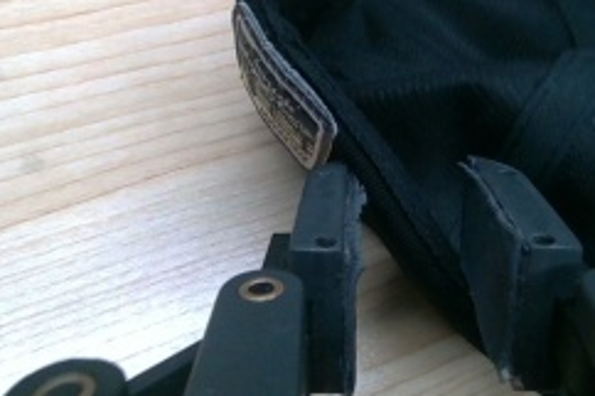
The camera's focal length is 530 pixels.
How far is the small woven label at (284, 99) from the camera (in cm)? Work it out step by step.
Physical size ≈ 2.6 cm
Edges: (234, 35), (328, 156)
Size in the image = √((328 - 234)² + (156 - 35)²) = 153 px
Distance = focal length · physical size / size in the image = 530 · 2.6 / 153 = 9.0 cm
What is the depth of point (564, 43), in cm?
14.8
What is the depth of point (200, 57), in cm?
15.7
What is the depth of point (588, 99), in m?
0.127
